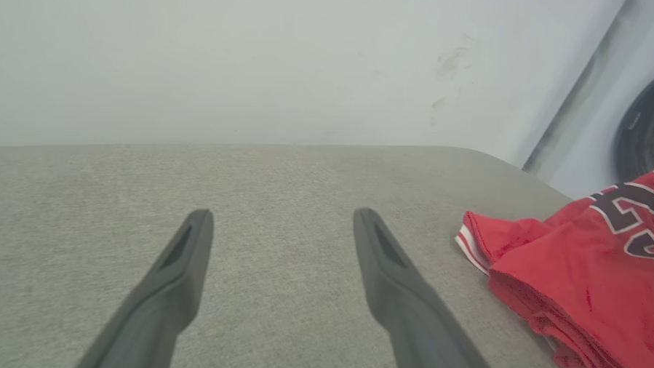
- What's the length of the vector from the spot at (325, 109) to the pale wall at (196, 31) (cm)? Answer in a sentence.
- The straight-line distance between the spot at (325, 109) and the pale wall at (196, 31) is 27.7 centimeters.
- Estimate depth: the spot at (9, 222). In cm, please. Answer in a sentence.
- By my estimate, the spot at (9, 222) is 21.6 centimeters from the camera.
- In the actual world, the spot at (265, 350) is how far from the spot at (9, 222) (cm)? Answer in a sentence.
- The real-world distance between the spot at (265, 350) and the spot at (9, 222) is approximately 19.2 centimeters.
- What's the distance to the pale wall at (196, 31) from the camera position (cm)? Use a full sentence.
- The distance from the camera to the pale wall at (196, 31) comes out to 51.0 centimeters.
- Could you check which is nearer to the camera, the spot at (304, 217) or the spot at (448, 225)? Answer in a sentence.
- Of the spot at (304, 217) and the spot at (448, 225), the camera is closer to the spot at (304, 217).
